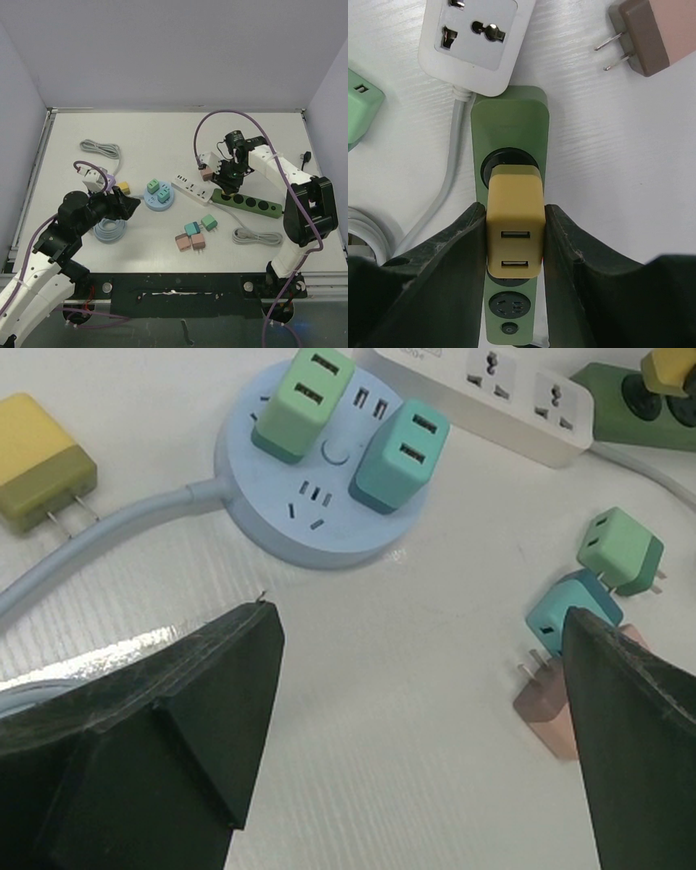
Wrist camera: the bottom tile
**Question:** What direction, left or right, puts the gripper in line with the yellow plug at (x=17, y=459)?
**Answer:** left

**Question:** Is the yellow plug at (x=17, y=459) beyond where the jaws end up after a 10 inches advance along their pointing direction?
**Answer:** no

